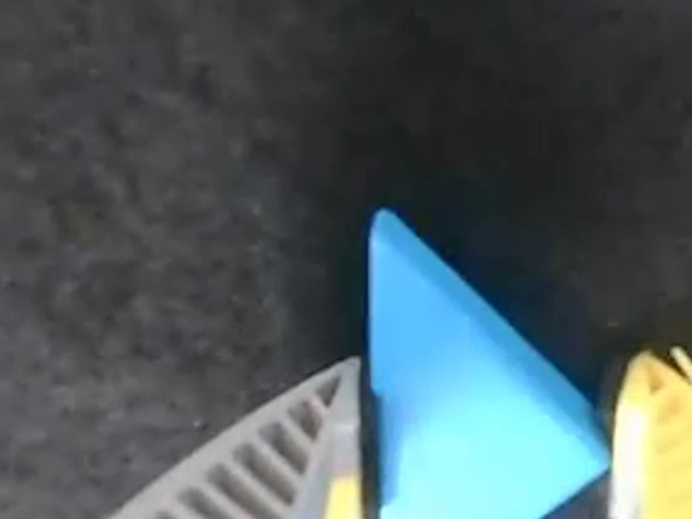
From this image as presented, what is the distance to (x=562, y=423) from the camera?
0.349 ft

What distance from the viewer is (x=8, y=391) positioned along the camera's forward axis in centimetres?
12.0

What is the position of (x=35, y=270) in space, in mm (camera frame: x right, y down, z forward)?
(-30, 1, 113)

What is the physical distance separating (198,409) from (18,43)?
0.133 feet

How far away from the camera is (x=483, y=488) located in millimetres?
110

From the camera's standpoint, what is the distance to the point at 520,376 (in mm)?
106

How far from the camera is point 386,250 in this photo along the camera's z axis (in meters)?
0.103

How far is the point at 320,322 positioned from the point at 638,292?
0.031 m

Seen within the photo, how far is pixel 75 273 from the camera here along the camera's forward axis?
0.113m

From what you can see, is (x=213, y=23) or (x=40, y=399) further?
(x=40, y=399)

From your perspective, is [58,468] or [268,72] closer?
[268,72]

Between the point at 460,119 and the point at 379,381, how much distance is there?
2.7 centimetres

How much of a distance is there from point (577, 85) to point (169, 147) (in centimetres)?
3.8

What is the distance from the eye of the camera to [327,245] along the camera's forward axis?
10.8 centimetres

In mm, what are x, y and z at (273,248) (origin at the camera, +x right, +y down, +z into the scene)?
(-7, -1, 109)

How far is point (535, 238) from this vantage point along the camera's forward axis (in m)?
0.105

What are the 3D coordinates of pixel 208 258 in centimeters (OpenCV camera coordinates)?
(-1.3, 0.0, 11.1)

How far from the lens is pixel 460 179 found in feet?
0.339

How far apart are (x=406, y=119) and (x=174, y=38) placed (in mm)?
22
